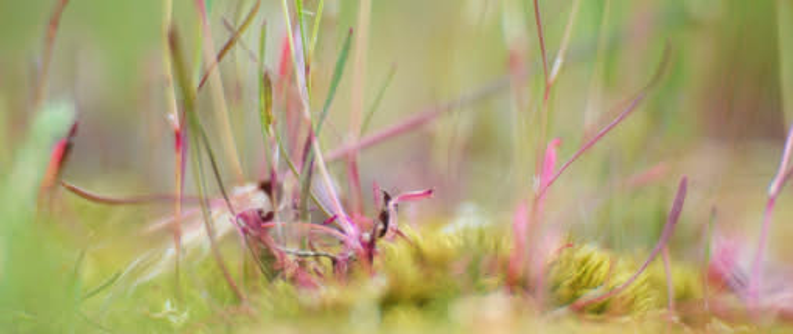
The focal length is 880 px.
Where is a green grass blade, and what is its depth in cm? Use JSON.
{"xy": [335, 83], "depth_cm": 14.5}
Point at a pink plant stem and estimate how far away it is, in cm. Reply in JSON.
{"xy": [420, 118], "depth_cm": 18.5}
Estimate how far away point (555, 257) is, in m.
0.148
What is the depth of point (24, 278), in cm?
11.0
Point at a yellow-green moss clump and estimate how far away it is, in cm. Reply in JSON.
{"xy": [611, 275], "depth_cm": 15.1}
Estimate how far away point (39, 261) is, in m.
0.109
